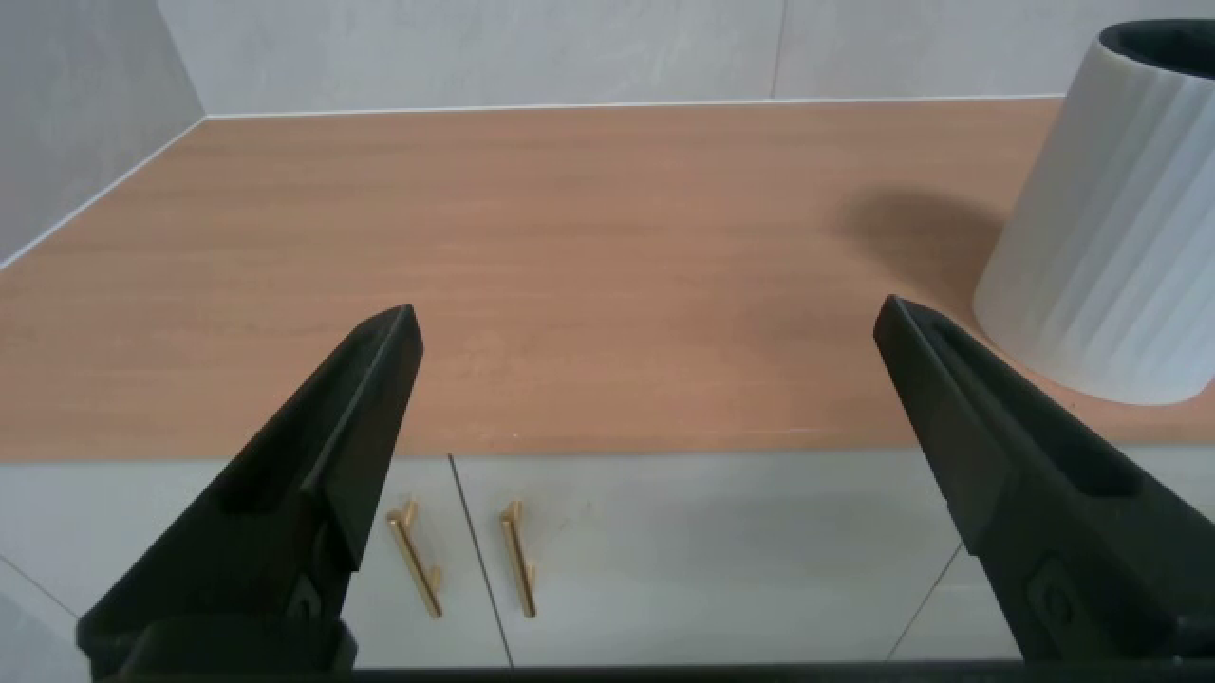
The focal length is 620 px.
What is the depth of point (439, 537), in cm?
46.5
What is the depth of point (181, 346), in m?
0.468
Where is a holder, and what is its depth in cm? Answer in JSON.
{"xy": [1113, 209], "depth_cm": 34.0}
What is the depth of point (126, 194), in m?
0.664
